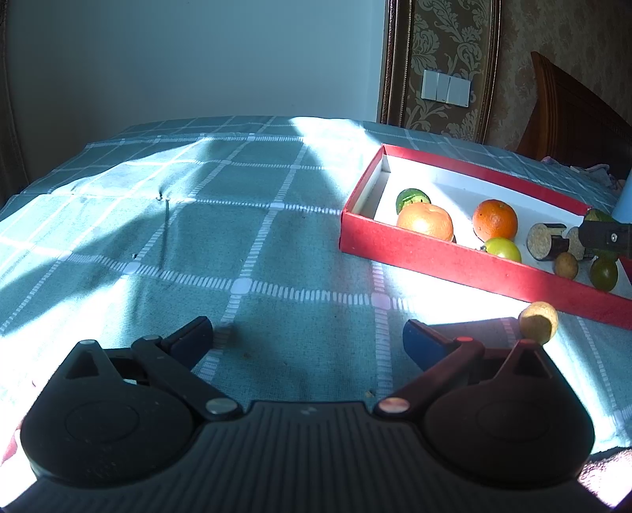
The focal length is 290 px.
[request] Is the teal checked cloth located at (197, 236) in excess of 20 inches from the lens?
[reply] No.
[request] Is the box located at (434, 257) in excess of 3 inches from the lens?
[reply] Yes.
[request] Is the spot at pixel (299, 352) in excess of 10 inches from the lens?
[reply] No.
